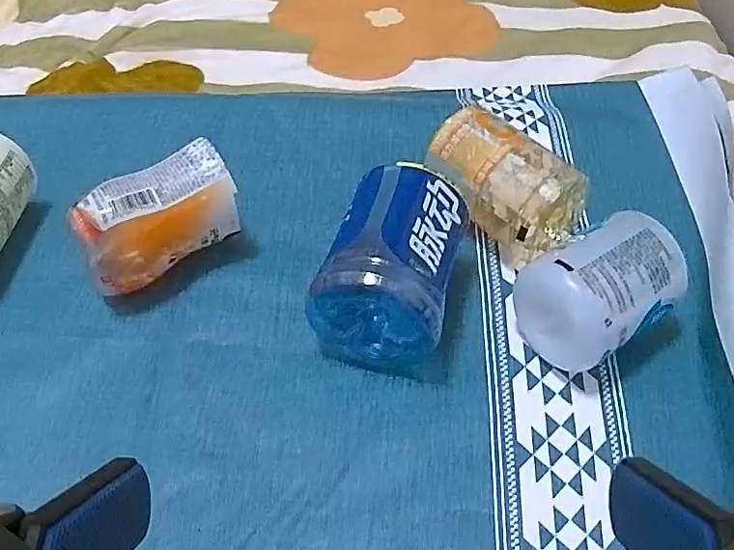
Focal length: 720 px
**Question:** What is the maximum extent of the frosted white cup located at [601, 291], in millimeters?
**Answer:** It measures roughly 95 mm.

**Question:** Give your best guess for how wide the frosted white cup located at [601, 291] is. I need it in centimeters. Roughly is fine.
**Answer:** My estimate is 6 cm.

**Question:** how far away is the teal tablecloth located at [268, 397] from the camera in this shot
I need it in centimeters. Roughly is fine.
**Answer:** Approximately 35 cm.

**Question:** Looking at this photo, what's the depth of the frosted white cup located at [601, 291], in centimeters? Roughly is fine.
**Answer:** That's 32 cm.

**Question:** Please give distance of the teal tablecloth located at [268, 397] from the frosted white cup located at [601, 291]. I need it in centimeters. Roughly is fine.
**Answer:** I'd say 17 cm.

